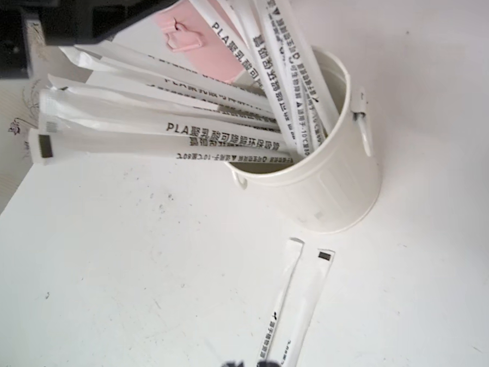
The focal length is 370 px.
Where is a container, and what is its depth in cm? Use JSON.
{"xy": [323, 190], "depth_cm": 24.4}
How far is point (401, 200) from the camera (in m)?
0.292
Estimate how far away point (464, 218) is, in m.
0.266
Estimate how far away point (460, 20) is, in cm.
32.8
